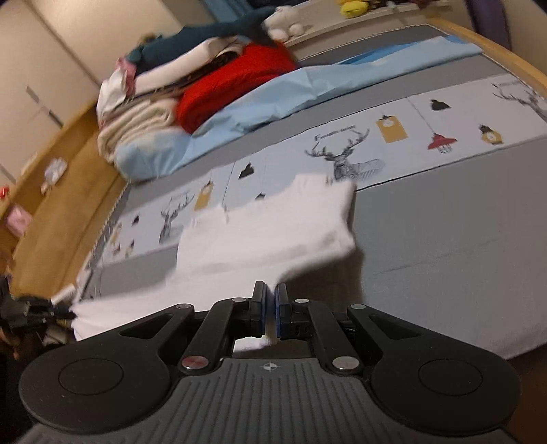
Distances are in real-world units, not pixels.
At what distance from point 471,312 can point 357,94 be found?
755 mm

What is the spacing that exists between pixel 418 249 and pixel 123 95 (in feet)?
4.677

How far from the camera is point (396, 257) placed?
0.390 meters

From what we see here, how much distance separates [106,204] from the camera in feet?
4.327

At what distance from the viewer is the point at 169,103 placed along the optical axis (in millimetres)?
1073

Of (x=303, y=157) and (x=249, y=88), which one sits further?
(x=249, y=88)

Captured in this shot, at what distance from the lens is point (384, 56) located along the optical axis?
2.670 ft

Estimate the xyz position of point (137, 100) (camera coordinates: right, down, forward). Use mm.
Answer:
(-681, -658, 1056)

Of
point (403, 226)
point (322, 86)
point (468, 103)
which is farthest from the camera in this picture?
point (322, 86)

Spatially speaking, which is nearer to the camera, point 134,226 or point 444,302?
point 444,302

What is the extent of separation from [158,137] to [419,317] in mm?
1242

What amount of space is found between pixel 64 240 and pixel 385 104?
61.22 inches

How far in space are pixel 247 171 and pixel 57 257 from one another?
1.104 meters

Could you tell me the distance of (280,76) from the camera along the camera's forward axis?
33.57 inches

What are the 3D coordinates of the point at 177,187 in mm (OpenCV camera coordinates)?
(-398, -177, 1024)

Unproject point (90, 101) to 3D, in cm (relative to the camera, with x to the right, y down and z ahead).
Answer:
(-120.5, -84.8, 122.4)

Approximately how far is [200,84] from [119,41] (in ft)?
2.956

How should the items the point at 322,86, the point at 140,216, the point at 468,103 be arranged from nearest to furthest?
the point at 468,103 → the point at 322,86 → the point at 140,216

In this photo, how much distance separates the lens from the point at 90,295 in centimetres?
92.5

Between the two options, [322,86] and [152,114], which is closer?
[322,86]

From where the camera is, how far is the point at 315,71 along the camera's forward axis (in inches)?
31.51

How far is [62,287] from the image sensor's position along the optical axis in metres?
0.972

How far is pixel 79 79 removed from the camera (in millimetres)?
1229
